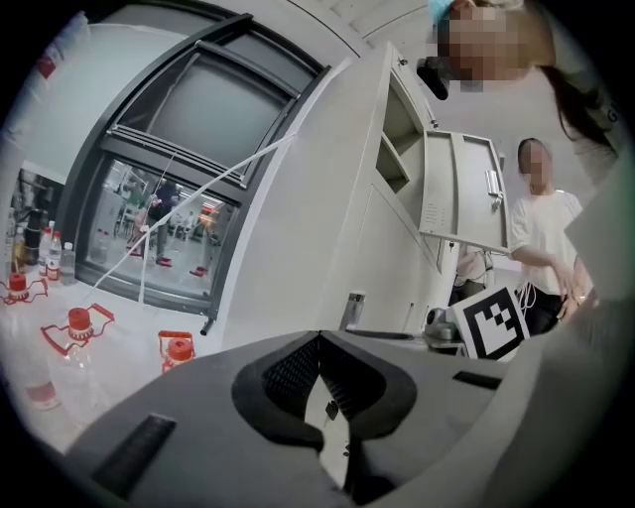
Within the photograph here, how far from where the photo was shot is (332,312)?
0.167m

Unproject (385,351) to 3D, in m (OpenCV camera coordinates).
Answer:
(0.039, 0.056, 0.073)

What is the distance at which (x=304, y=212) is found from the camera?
0.242 metres

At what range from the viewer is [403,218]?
0.263 meters

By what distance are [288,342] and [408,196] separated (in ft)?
1.644

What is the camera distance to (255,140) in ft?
2.517

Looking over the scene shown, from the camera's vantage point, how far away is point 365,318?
8.84 inches

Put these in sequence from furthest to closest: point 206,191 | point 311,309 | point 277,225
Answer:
point 206,191, point 277,225, point 311,309

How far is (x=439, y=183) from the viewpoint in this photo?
348 mm

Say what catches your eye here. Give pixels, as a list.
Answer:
- window wall [189, 180]

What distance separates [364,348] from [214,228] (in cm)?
89.0

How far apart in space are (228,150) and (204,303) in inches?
34.35

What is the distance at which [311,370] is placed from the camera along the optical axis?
0.304ft

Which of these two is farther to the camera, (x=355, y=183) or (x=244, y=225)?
(x=244, y=225)

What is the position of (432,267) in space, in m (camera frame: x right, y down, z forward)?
(0.439, 0.052, 0.494)

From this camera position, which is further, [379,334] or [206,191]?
[206,191]

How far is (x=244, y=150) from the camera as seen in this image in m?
0.744

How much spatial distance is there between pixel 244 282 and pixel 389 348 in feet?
1.320
